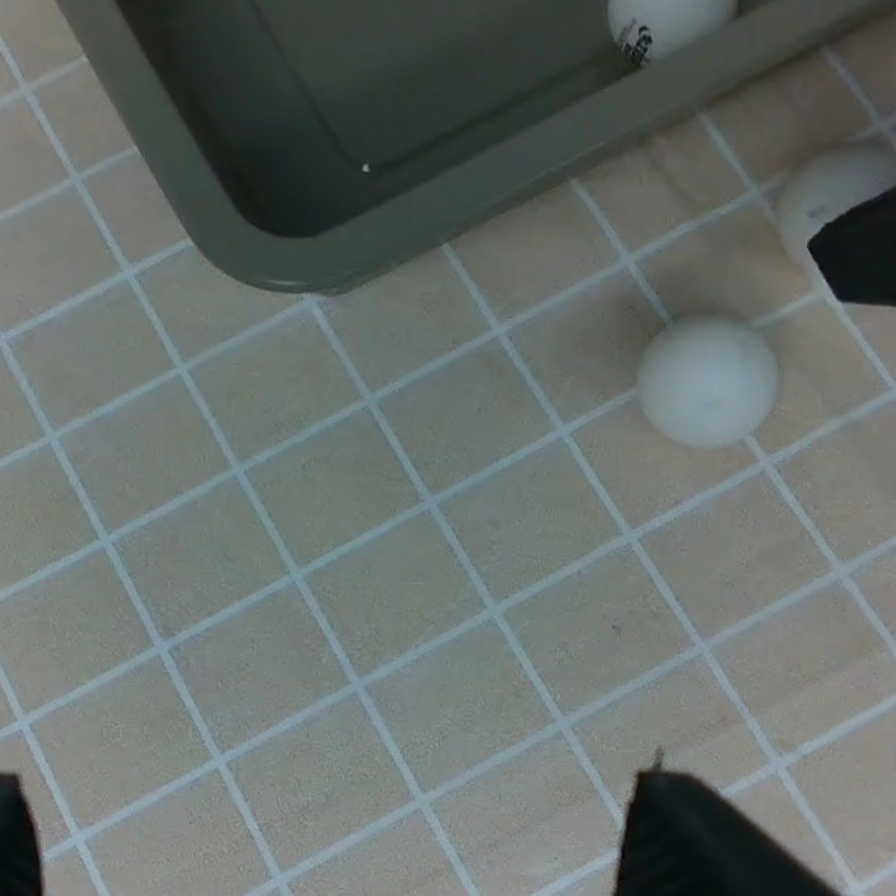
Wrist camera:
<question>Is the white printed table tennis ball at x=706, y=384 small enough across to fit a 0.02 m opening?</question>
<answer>no</answer>
